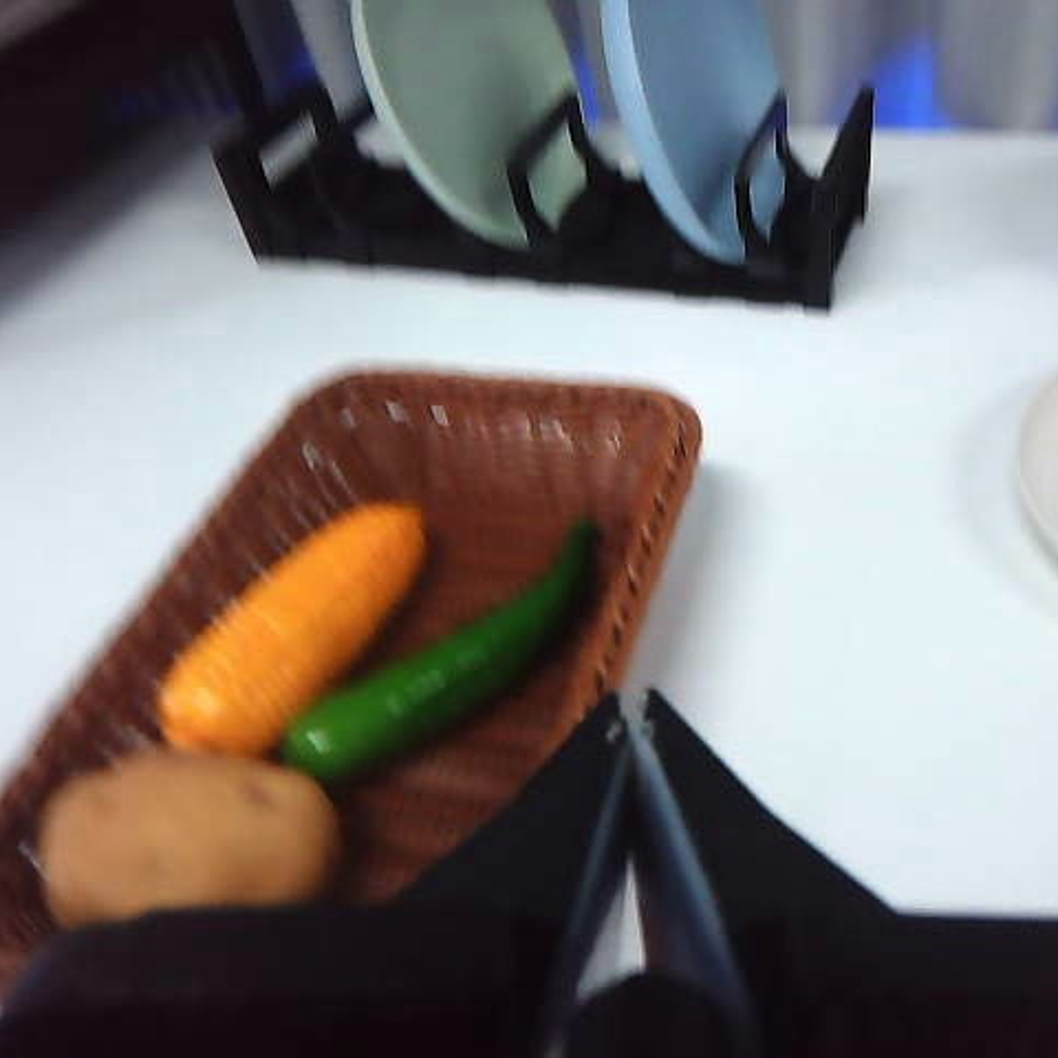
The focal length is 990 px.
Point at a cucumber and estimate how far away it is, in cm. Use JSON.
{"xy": [450, 673], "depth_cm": 37.1}
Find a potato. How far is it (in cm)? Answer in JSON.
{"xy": [186, 834], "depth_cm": 30.3}
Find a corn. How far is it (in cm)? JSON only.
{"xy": [289, 624], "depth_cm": 37.3}
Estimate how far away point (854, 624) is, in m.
0.42
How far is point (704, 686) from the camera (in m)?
0.41
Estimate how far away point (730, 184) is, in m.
0.60
